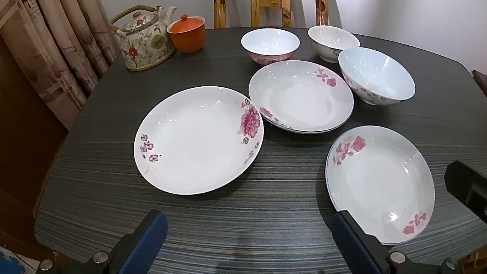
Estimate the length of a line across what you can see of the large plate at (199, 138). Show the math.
Actual size ≈ 18.1 cm
Edge pixels: (138, 169), (257, 110)
Size in pixels = √((257 - 138)² + (169 - 110)²) = 133 px
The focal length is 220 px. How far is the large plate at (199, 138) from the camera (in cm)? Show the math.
Distance from the camera = focal length × actual size / size in pixels = 220 × 18.1 / 133 = 29.9 cm
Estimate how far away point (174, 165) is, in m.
0.29
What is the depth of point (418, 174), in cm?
24.7
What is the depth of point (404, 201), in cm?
23.8
